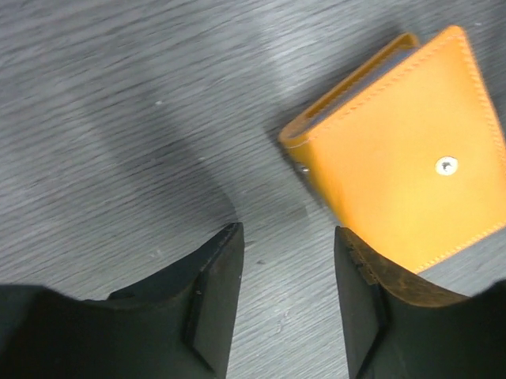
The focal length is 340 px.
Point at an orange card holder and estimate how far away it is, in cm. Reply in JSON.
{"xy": [397, 144], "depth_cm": 13.7}
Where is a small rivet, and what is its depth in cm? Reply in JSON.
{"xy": [447, 163], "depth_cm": 14.5}
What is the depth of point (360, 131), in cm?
13.2
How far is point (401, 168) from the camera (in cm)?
14.2
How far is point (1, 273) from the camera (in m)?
0.123
